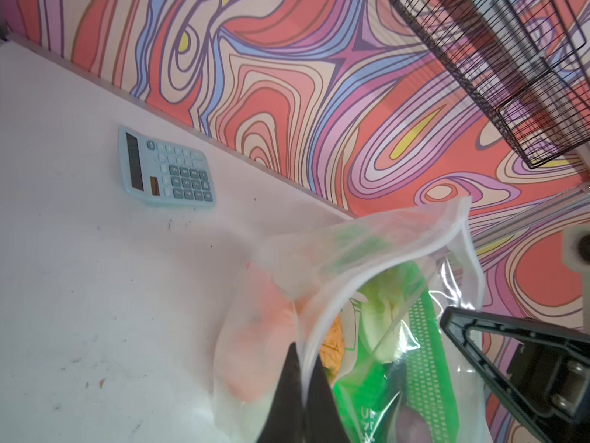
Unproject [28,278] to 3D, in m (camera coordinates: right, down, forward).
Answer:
(-0.296, 0.059, 0.284)

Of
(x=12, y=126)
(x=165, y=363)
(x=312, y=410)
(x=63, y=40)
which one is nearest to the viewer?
(x=312, y=410)

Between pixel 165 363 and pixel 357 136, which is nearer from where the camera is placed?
pixel 165 363

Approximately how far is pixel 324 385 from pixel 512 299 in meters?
0.87

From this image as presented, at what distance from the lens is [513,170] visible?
1.995 feet

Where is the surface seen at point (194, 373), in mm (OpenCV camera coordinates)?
(-128, 183, 325)

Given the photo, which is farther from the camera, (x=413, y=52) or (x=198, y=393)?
(x=413, y=52)

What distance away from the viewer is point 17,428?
234mm

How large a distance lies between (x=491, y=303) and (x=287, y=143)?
0.73 meters

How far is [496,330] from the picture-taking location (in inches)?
6.28

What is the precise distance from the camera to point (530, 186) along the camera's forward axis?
64.3cm

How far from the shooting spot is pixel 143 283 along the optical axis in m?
0.34

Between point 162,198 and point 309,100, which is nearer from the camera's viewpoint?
point 162,198

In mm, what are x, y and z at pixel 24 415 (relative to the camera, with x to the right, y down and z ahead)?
(-251, 168, 240)

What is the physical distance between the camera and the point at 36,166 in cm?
33.8

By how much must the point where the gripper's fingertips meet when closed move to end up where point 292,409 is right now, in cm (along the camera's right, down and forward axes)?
(-0.2, -0.5, -3.1)

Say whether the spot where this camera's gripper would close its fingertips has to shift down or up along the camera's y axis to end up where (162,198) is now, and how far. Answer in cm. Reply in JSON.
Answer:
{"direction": "up", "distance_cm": 8.2}

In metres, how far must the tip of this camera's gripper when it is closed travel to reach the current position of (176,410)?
0.29

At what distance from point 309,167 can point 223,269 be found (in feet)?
1.08

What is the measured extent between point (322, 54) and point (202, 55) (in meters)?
0.22

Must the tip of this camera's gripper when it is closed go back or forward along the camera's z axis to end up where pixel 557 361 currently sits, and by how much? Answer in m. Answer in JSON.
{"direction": "forward", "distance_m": 0.054}

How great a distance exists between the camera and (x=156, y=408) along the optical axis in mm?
291

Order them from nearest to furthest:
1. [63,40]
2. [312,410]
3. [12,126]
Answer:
[312,410] < [12,126] < [63,40]

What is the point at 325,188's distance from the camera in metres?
0.67

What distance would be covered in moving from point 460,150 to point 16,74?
0.83 metres

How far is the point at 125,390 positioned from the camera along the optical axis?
28.4 cm

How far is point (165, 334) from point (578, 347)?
15.32 inches
